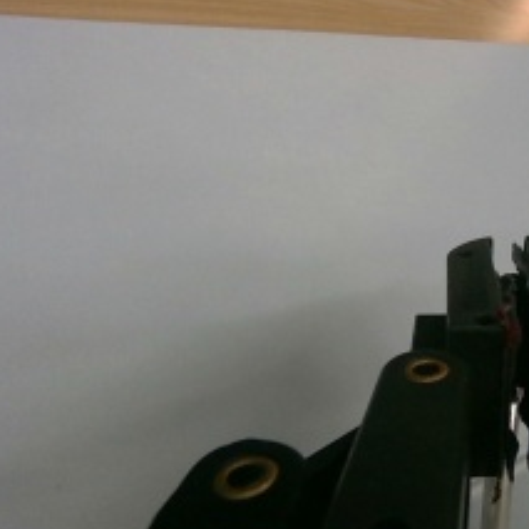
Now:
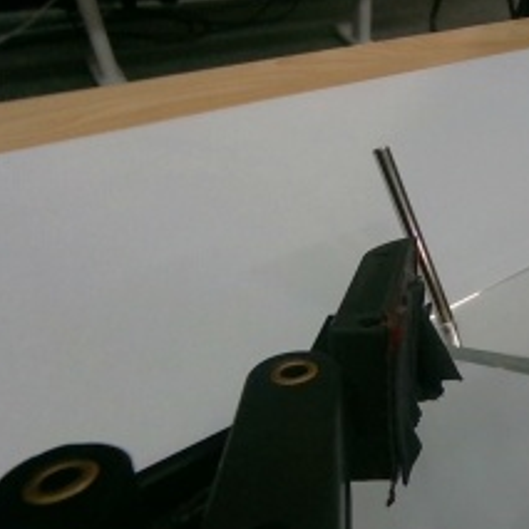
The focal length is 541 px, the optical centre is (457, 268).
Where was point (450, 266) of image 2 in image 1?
hidden
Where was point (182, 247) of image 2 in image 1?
[98, 262]
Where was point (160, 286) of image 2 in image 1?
[38, 336]
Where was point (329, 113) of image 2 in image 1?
[369, 75]
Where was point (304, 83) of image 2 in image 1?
[340, 12]
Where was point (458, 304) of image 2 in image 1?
hidden
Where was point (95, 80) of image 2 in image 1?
out of view
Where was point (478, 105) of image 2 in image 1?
out of view
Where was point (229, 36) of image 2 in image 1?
out of view
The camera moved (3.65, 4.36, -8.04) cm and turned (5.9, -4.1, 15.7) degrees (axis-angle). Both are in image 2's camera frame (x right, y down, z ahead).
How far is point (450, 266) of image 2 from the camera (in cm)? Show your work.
Same point in image 1: hidden, so can't triangulate
Depth by eye ≈ 23.0 cm
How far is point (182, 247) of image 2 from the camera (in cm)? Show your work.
Same point in image 1: (98, 262)
Lens distortion: small
Without the rotation = (98, 262) rotated by (-5.9, 4.1, -15.7) degrees = (165, 406)
Parallax in y = 406 - 247 = 159 px
Pixels from centre = 406 - 268 = 138 px
Depth = (focal length · move down - pixels from centre · move ahead) / parallax = (541 · 4.36 - 138 · (-8.04)) / 159 = (2358.76 - (-1109.52)) / 159 = 3468.28 / 159 = 21.8 cm
